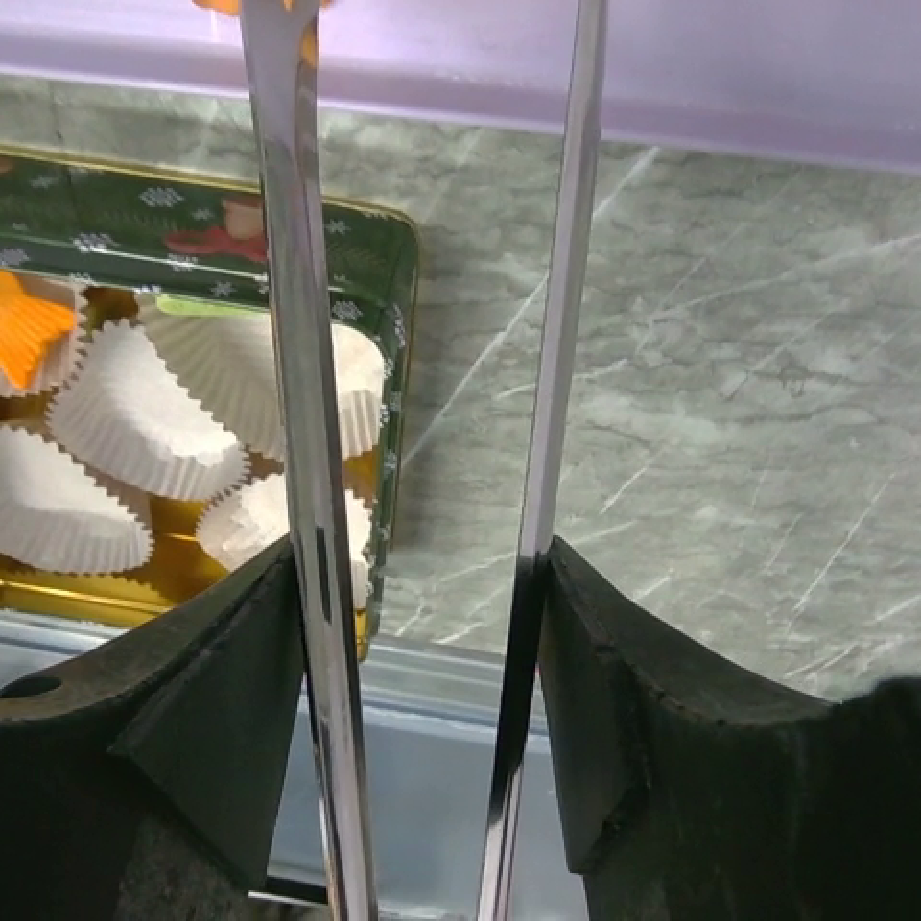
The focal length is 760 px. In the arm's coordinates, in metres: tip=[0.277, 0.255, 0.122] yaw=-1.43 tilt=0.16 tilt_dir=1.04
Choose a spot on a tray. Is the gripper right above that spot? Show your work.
Tray: pixel (875, 85)
Going straight down, the gripper lands at: (478, 267)
Gap right in the picture ≈ 0.093 m
Gap up in the picture ≈ 0.057 m
Picture right, in the arm's axes = (cos(yaw), sin(yaw)) = (cos(-1.43), sin(-1.43)) = (0.140, -0.990)
Picture up, in the arm's axes = (-sin(yaw), cos(yaw)) = (0.990, 0.140)
Move = gap right × picture right + gap up × picture up = 0.093 × (0.140, -0.990) + 0.057 × (0.990, 0.140) = (0.069, -0.084) m
Target = tip + move = (0.277, 0.255) + (0.069, -0.084) = (0.346, 0.171) m
Distance to move = √(0.069² + (-0.084)²) = 0.109 m
Lined up (within 0.02 m)? 0.109 ≥ 0.02, so no
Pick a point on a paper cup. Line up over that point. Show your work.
Paper cup: pixel (22, 494)
Going straight down, the gripper lands at: (478, 267)
Gap right in the picture ≈ -0.180 m
Gap up in the picture ≈ -0.104 m
Picture right, in the arm's axes = (cos(yaw), sin(yaw)) = (cos(-1.43), sin(-1.43)) = (0.140, -0.990)
Picture up, in the arm's axes = (-sin(yaw), cos(yaw)) = (0.990, 0.140)
Move = gap right × picture right + gap up × picture up = -0.180 × (0.140, -0.990) + (-0.104) × (0.990, 0.140) = (-0.128, 0.164) m
Target = tip + move = (0.277, 0.255) + (-0.128, 0.164) = (0.149, 0.419) m
Distance to move = √((-0.128)² + 0.164²) = 0.208 m
Lined up before the move (within 0.02 m)? 0.208 ≥ 0.02, so no
